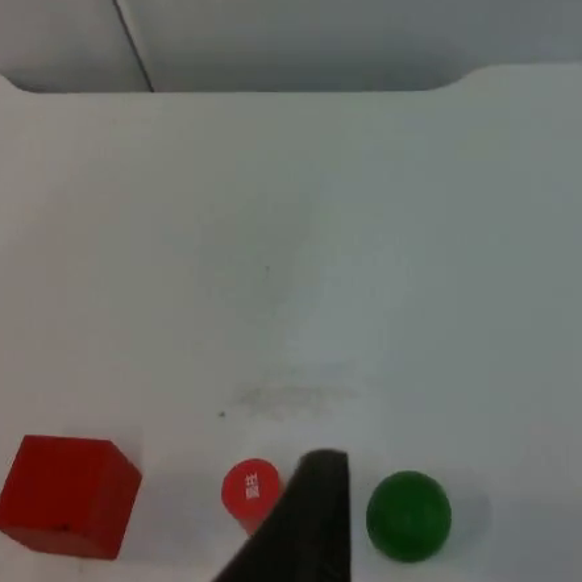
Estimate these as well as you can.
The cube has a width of 7 cm.
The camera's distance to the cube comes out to 40 cm.
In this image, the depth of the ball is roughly 39 cm.
